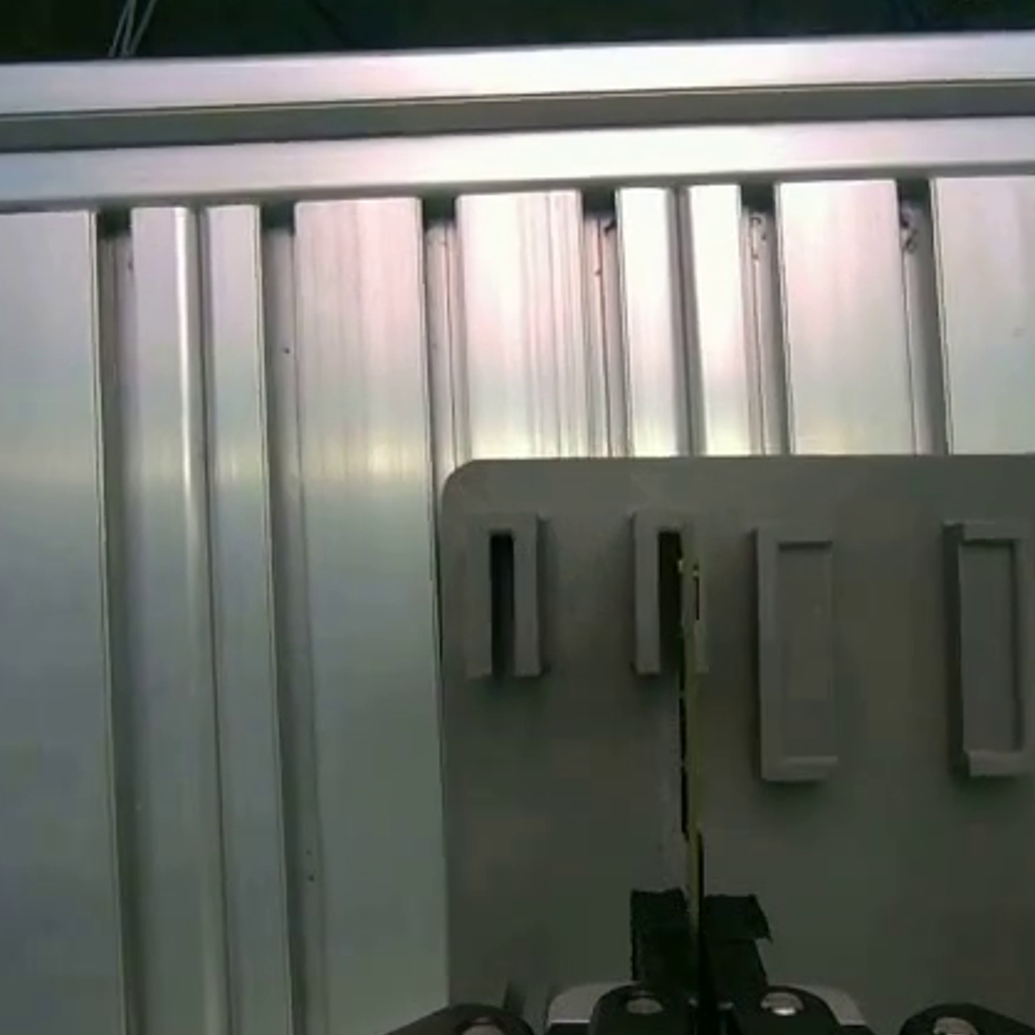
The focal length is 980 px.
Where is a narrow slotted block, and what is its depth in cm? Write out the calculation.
Pixel: (994, 665)
Endpoints: (990, 521), (997, 775)
Apparent size = √((997 - 990)² + (775 - 521)²) = 254 px
Actual size ≈ 5.8 cm
Depth = focal length · actual size / apparent size = 980 · 5.8 / 254 = 22.4 cm
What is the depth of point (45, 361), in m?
0.24
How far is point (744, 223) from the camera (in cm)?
24.6
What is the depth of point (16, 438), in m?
0.24
